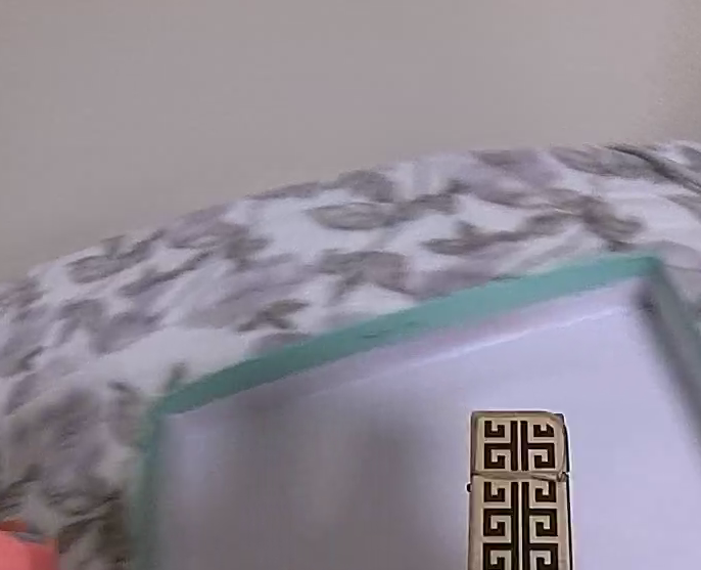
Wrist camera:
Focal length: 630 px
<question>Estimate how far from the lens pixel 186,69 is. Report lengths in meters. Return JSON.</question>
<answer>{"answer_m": 0.395}</answer>
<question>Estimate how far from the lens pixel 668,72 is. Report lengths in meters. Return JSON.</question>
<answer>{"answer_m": 0.341}</answer>
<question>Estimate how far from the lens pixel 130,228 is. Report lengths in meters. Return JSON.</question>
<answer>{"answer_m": 0.472}</answer>
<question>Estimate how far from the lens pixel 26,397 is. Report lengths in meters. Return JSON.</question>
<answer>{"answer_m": 0.378}</answer>
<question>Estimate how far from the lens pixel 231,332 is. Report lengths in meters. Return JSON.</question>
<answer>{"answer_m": 0.331}</answer>
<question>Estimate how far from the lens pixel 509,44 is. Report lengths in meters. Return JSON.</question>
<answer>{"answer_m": 0.354}</answer>
